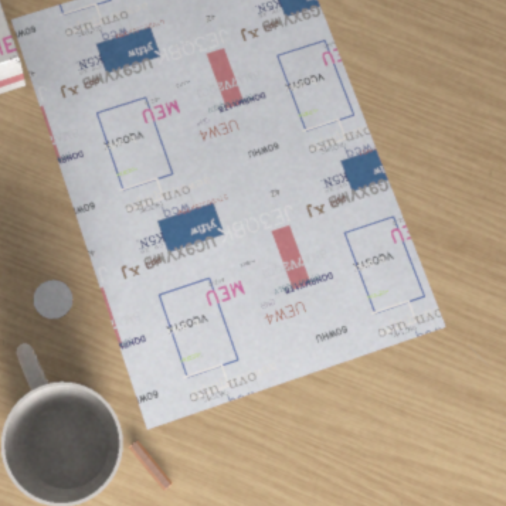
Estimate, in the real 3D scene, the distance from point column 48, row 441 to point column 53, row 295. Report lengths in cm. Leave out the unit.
9
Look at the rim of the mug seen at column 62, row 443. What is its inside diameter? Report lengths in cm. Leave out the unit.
7
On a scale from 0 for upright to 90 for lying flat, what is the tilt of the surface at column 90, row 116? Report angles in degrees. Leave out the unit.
90
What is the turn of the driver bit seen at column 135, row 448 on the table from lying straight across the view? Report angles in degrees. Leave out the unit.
49
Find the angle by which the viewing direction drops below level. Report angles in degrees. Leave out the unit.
79
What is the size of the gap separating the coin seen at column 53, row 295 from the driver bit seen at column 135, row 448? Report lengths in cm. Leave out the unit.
9
